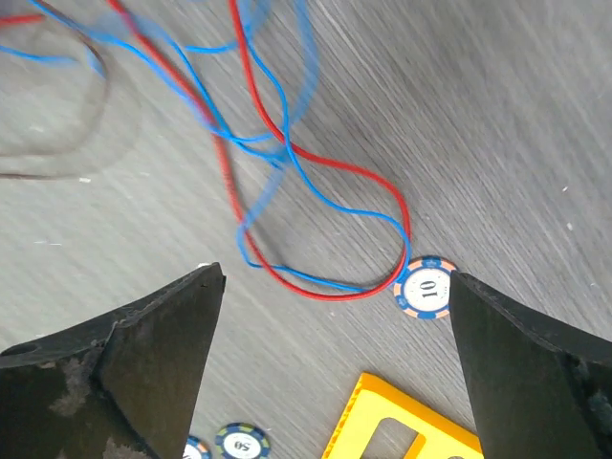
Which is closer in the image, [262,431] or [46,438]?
[46,438]

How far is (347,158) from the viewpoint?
0.213 m

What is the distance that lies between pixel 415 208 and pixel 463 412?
5.88 inches

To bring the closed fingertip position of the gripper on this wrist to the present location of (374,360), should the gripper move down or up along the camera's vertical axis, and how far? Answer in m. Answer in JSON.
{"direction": "down", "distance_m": 0.067}

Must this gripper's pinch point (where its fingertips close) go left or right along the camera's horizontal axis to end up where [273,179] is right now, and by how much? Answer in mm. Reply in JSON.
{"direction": "left", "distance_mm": 27}

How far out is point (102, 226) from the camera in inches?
9.93

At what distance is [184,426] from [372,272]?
0.461 ft

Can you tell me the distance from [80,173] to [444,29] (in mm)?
206

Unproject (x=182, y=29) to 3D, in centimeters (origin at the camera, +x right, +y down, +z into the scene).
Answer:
(-5.8, -9.6, 20.2)

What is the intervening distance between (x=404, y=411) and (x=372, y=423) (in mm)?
22

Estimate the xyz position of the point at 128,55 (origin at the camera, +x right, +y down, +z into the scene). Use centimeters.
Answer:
(-8.7, -8.6, 21.1)

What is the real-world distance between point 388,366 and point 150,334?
0.195 metres

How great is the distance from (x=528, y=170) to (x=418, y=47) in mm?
83

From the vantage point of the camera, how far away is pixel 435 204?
21.5 centimetres

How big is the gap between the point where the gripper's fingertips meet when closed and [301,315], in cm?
11.3

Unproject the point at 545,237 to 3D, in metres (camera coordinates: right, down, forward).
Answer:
(0.129, 0.004, 0.212)

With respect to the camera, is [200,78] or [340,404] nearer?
[200,78]

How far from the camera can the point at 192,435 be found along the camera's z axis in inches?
12.29

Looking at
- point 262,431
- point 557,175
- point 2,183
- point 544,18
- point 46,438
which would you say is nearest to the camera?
point 46,438

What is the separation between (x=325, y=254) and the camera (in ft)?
0.777

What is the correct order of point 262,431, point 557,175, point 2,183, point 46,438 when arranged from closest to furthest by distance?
point 46,438, point 557,175, point 2,183, point 262,431

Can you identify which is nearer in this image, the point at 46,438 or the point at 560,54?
the point at 46,438

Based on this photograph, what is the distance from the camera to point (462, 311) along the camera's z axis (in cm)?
13.0

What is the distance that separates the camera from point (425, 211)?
217 millimetres

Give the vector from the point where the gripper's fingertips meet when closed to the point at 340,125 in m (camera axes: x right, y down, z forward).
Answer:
(0.008, -0.069, 0.058)

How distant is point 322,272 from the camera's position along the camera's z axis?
24.1 cm

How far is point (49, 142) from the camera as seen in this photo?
0.775 feet
